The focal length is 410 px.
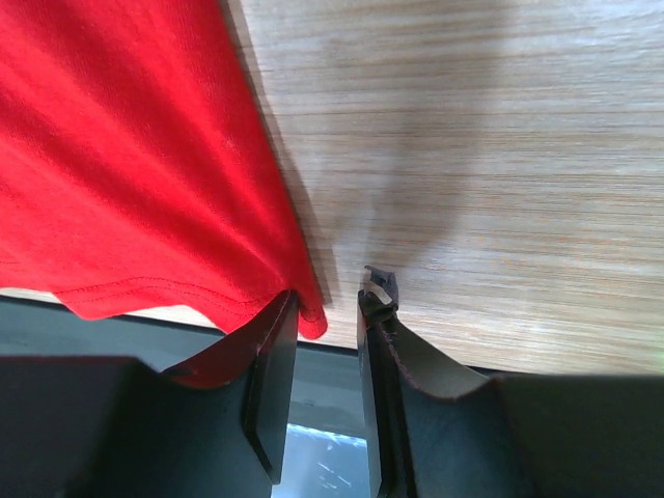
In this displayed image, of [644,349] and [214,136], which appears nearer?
[214,136]

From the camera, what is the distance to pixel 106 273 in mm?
177

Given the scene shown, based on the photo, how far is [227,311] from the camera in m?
0.17

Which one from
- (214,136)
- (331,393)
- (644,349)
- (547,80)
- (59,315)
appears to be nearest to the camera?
(547,80)

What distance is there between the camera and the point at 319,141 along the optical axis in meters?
0.10

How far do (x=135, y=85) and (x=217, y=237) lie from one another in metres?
0.05

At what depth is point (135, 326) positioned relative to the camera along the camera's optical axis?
22.9 cm

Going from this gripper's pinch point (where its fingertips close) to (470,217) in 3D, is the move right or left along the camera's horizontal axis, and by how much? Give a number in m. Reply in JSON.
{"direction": "right", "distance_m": 0.040}

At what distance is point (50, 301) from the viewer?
24.0cm

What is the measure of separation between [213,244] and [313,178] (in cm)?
4.7

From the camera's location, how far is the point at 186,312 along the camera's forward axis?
201 mm

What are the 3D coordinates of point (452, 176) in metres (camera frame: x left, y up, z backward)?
(-0.030, 0.018, -0.102)

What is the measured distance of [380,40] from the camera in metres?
0.08

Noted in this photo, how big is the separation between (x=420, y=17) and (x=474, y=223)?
0.06 meters

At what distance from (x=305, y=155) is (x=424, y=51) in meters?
0.04

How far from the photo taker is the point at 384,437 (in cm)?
7.7

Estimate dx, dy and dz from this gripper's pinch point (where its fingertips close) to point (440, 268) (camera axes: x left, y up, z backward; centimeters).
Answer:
(-3.7, 1.2, 2.0)

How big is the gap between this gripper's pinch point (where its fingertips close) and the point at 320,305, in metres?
0.01

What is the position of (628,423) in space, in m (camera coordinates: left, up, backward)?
(-0.023, -0.014, -0.031)

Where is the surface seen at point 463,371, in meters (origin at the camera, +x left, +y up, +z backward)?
(-0.024, -0.023, -0.075)

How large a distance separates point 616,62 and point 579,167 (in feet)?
0.08

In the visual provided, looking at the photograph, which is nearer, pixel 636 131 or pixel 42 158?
pixel 636 131

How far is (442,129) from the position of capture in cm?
9.3

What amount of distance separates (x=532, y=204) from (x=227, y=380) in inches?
3.30

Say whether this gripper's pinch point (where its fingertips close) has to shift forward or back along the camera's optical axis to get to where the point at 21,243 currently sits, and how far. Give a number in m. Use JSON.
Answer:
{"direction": "forward", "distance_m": 0.021}

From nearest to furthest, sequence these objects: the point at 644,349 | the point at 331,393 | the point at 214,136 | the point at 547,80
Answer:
the point at 547,80 < the point at 214,136 < the point at 644,349 < the point at 331,393
